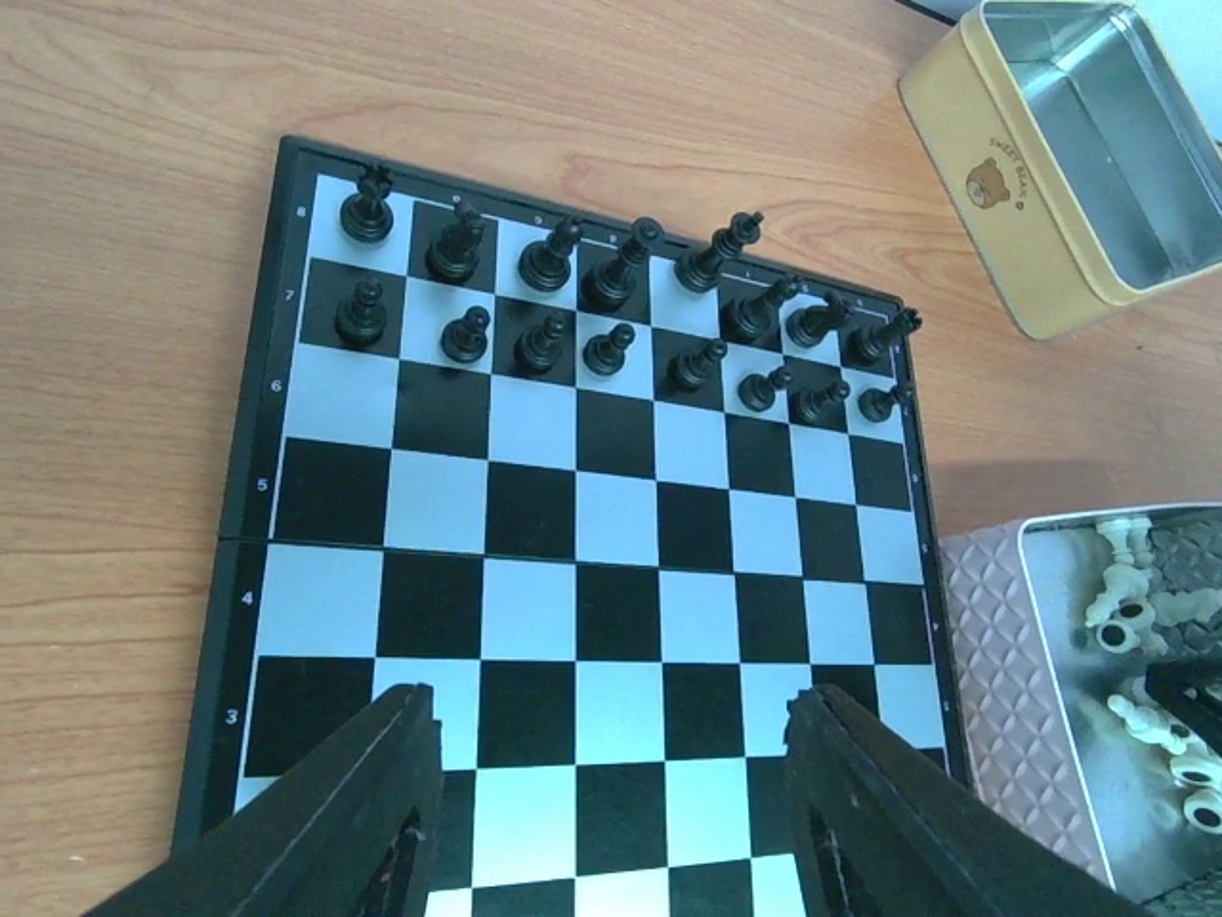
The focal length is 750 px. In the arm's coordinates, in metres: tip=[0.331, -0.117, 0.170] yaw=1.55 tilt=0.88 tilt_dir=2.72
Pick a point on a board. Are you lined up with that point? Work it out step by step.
Board: pixel (621, 562)
Where the gripper would land if lowered vertically: (408, 733)
Gap right in the image ≈ 0.068 m
Gap up in the image ≈ 0.056 m
Image right, in the arm's axes = (cos(yaw), sin(yaw)) = (cos(1.55), sin(1.55)) = (0.021, 1.000)
Image up, in the arm's axes = (-sin(yaw), cos(yaw)) = (-1.000, 0.021)
Move = gap right * image right + gap up * image up = 0.068 * (0.021, 1.000) + 0.056 * (-1.000, 0.021) = (-0.055, 0.069) m
Target = tip + move = (0.331, -0.117) + (-0.055, 0.069) = (0.276, -0.048) m
Length of the move = sqrt((-0.055)^2 + 0.069^2) = 0.088 m
Lined up (within 0.02 m)? 0.088 >= 0.02, so no
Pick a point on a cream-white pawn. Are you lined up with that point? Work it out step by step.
Cream-white pawn: pixel (1148, 725)
Where the gripper would land if lowered vertically: (408, 733)
Gap right in the image ≈ 0.342 m
Gap up in the image ≈ 0.004 m
Image right, in the arm's axes = (cos(yaw), sin(yaw)) = (cos(1.55), sin(1.55)) = (0.021, 1.000)
Image up, in the arm's axes = (-sin(yaw), cos(yaw)) = (-1.000, 0.021)
Move = gap right * image right + gap up * image up = 0.342 * (0.021, 1.000) + 0.004 * (-1.000, 0.021) = (0.003, 0.342) m
Target = tip + move = (0.331, -0.117) + (0.003, 0.342) = (0.334, 0.225) m
Length of the move = sqrt(0.003^2 + 0.342^2) = 0.342 m
Lined up (within 0.02 m)? 0.342 >= 0.02, so no
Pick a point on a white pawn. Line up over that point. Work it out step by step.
White pawn: pixel (1127, 583)
Where the gripper would land if lowered vertically: (408, 733)
Gap right in the image ≈ 0.340 m
Gap up in the image ≈ 0.070 m
Image right, in the arm's axes = (cos(yaw), sin(yaw)) = (cos(1.55), sin(1.55)) = (0.021, 1.000)
Image up, in the arm's axes = (-sin(yaw), cos(yaw)) = (-1.000, 0.021)
Move = gap right * image right + gap up * image up = 0.340 * (0.021, 1.000) + 0.070 * (-1.000, 0.021) = (-0.063, 0.341) m
Target = tip + move = (0.331, -0.117) + (-0.063, 0.341) = (0.268, 0.224) m
Length of the move = sqrt((-0.063)^2 + 0.341^2) = 0.347 m
Lined up already (within 0.02 m)? 0.347 >= 0.02, so no
